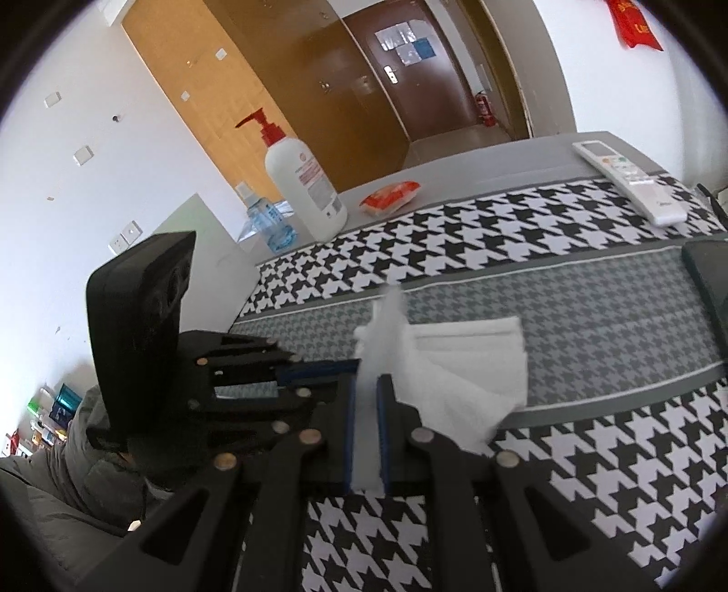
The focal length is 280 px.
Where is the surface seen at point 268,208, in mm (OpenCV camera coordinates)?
(-146, -154, 388)

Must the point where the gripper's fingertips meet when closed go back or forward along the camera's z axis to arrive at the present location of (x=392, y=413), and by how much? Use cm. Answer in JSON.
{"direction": "back", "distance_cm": 3.6}

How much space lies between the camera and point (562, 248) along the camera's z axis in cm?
17.3

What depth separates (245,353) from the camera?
6.91 inches

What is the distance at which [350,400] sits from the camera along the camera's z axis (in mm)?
100

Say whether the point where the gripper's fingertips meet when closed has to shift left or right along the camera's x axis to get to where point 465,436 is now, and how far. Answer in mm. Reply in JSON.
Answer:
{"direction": "right", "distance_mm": 51}

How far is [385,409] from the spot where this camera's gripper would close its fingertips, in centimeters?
3.5

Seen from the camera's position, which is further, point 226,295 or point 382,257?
point 226,295

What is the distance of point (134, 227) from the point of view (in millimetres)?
939

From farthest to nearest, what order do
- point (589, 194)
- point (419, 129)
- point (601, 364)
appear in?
point (419, 129) > point (589, 194) > point (601, 364)

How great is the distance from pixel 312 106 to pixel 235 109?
472 mm

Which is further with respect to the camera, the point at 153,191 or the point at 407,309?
the point at 153,191

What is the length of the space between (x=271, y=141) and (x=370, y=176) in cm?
180.4

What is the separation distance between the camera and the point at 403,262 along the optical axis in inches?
9.99

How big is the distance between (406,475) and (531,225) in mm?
226

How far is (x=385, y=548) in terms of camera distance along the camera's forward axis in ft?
0.34

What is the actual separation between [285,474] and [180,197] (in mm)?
1603

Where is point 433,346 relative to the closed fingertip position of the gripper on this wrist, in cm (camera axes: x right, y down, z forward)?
(4.2, -1.4, 4.1)

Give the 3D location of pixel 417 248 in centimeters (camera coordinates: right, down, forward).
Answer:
(5.1, -5.8, 25.8)

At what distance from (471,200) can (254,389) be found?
0.29 m

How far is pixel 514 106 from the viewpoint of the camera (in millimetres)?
1713

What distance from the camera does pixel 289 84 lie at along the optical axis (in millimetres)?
1138

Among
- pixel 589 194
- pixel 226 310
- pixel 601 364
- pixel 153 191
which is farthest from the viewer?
pixel 153 191

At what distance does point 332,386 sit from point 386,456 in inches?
3.31

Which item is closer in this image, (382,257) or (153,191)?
(382,257)

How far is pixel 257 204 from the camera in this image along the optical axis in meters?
0.38

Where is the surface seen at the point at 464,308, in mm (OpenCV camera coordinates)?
(70, -1, 185)
